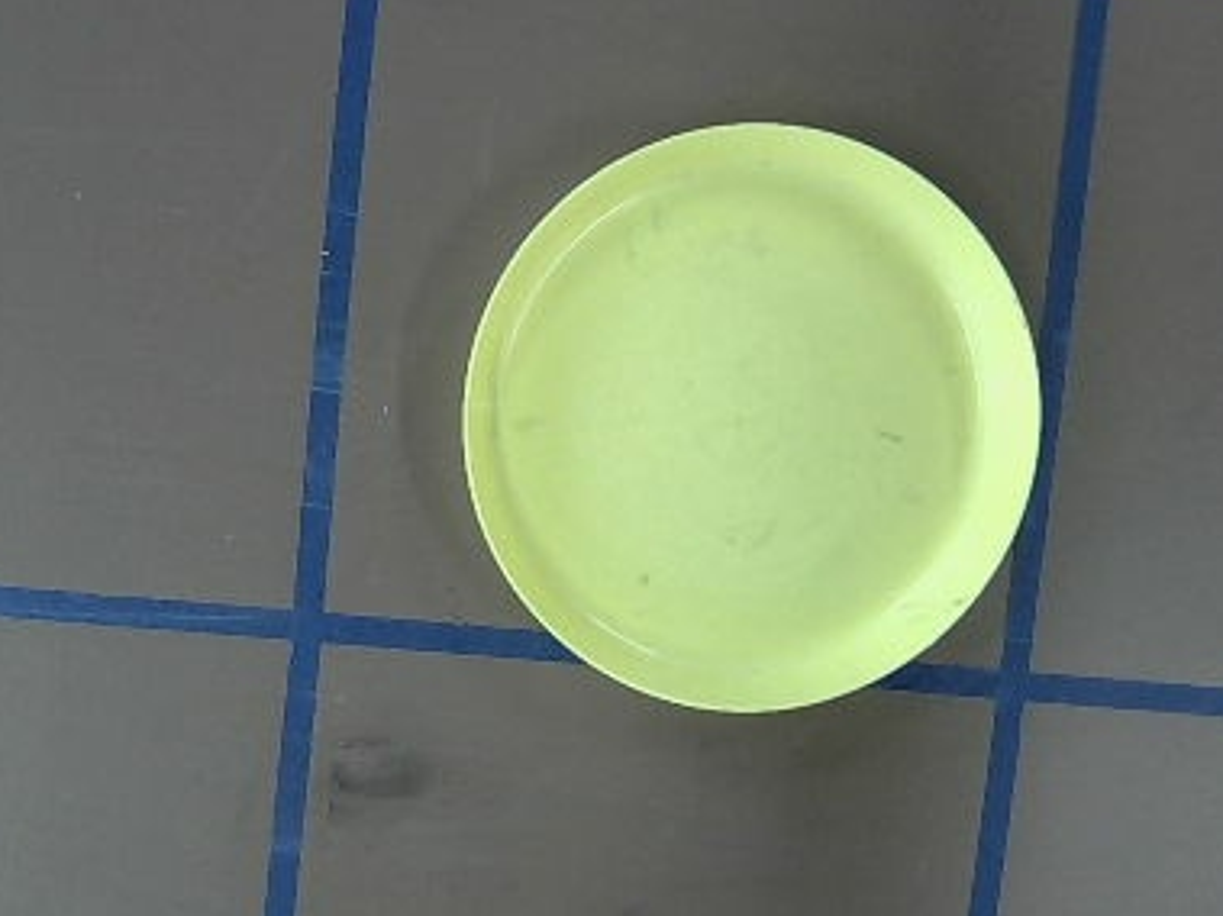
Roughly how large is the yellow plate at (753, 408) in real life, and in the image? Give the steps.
True size ~ 18.4 cm
Edges: (751, 124), (751, 707)
Size in pixels = 707 - 124 = 583 px
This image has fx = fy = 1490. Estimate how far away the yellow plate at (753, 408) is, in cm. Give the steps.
Distance = focal length * true size / size in pixels = 1490 * 18.4 / 583 = 47.0 cm
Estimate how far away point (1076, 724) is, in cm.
50.2
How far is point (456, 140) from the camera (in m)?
0.472
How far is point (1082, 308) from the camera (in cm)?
48.9
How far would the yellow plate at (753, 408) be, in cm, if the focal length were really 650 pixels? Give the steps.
Distance = focal length * true size / size in pixels = 650 * 18.4 / 583 = 20.5 cm
